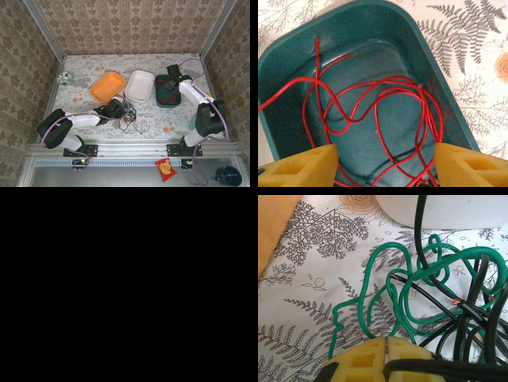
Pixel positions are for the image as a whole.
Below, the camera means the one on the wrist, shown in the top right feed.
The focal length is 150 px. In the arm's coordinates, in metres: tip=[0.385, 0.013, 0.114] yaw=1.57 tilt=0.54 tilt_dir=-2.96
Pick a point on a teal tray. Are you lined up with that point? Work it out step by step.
Teal tray: pixel (355, 24)
Spot straight below the gripper: (393, 129)
Offset right in the picture ≈ -0.034 m
Offset up in the picture ≈ 0.115 m
Picture right, in the arm's axes = (cos(yaw), sin(yaw)) = (cos(1.57), sin(1.57)) = (0.001, 1.000)
Picture up, in the arm's axes = (-sin(yaw), cos(yaw)) = (-1.000, 0.001)
Move = offset right · picture right + offset up · picture up = -0.034 · (0.001, 1.000) + 0.115 · (-1.000, 0.001) = (-0.115, -0.034) m
Target = tip + move = (0.385, 0.013) + (-0.115, -0.034) = (0.270, -0.021) m
Distance to move = √((-0.115)² + (-0.034)²) = 0.120 m
Lined up (within 0.02 m)? 0.120 ≥ 0.02, so no
